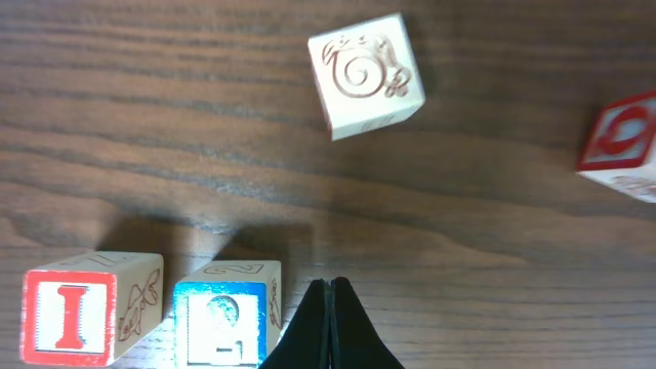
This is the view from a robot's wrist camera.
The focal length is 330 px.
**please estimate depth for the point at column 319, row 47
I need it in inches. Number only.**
4.1

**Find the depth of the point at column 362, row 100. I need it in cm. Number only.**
10.4

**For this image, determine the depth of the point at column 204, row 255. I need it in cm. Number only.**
13.4

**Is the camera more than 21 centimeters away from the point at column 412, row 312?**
Nope

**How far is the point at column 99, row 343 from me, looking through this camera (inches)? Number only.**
4.1

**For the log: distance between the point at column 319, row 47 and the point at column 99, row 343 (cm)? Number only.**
11.6

